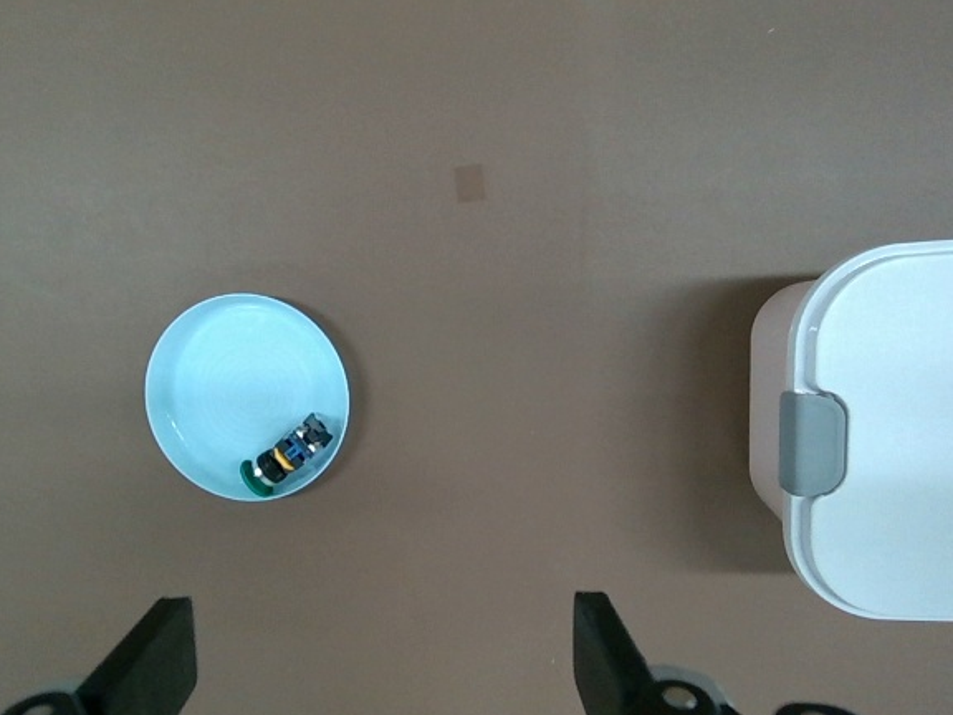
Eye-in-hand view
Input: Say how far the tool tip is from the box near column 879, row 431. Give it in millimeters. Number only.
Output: 354
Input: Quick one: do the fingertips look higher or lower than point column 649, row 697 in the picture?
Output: higher
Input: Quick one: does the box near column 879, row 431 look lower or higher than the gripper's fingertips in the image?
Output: higher
